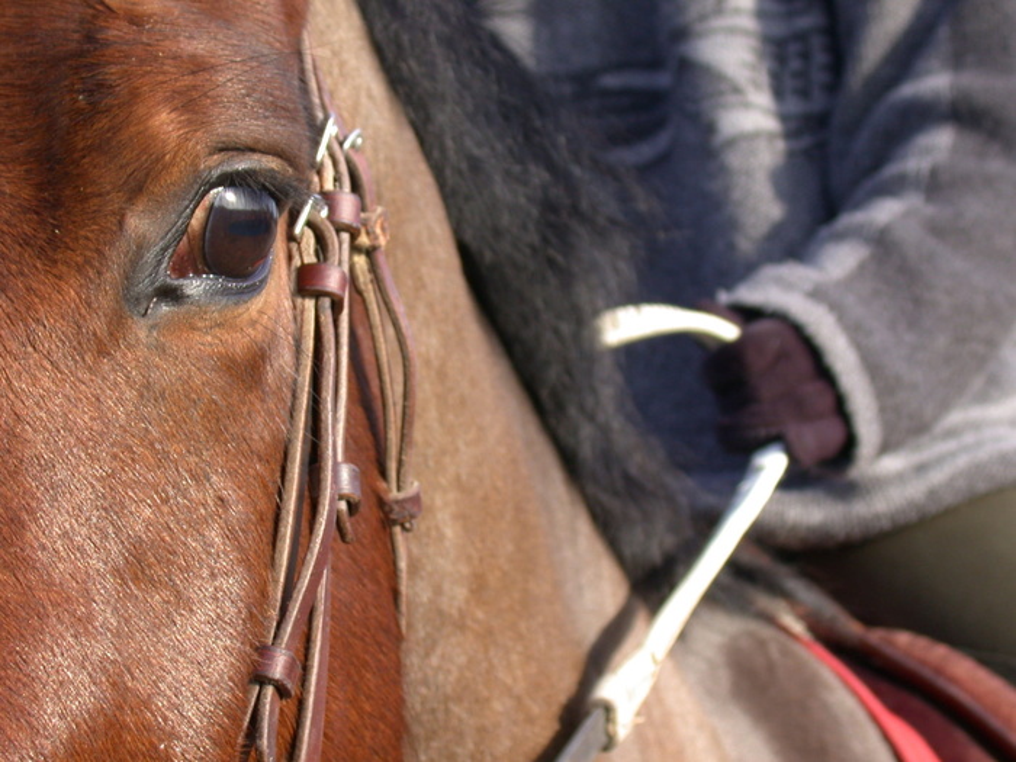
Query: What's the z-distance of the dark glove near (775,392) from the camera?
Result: 77.1 centimeters
